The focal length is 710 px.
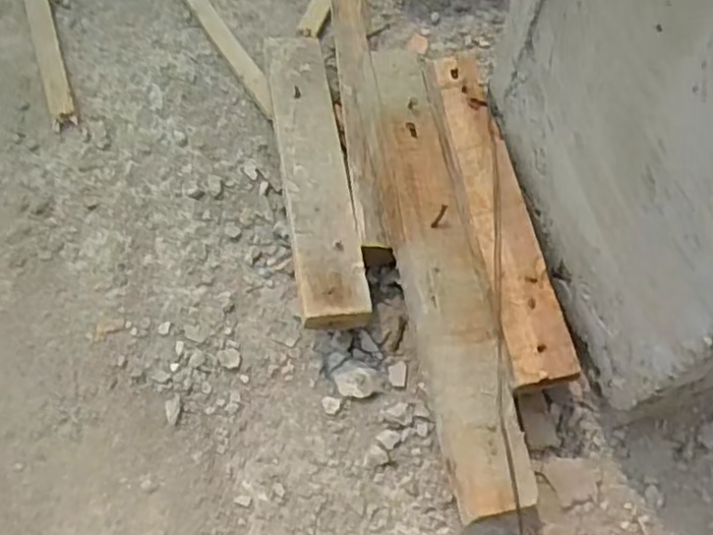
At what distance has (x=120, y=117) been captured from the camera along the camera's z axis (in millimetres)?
749

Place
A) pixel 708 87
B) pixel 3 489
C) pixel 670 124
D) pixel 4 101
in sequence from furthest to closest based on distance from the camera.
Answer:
pixel 4 101, pixel 3 489, pixel 670 124, pixel 708 87

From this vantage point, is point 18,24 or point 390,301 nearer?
point 390,301

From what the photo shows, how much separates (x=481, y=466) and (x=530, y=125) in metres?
0.263

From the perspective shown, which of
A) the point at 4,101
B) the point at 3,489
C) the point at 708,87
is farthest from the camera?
the point at 4,101

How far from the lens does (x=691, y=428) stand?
589mm

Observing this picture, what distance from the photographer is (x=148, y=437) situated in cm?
59.6

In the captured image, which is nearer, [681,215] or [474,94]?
[681,215]

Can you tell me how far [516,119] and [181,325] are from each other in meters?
0.343

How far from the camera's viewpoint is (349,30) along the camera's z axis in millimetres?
689

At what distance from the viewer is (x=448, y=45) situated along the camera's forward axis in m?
0.772

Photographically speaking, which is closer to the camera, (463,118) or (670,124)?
(670,124)

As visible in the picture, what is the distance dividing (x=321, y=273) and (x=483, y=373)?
154 millimetres

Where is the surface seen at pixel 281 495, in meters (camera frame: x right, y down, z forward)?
(-0.060, 0.184, 0.576)

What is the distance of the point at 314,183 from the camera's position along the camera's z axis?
63.1 centimetres

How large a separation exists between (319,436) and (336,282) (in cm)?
13.0

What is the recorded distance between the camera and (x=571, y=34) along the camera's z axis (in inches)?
18.12

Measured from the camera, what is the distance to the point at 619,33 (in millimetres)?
407

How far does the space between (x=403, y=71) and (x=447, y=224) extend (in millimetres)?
153

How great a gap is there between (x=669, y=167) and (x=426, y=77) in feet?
0.969

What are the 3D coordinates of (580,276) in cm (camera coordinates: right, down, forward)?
(17.0, 0.7, 53.8)

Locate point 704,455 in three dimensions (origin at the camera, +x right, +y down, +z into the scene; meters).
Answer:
(0.285, 0.154, 0.579)

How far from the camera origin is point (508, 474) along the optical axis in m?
0.508
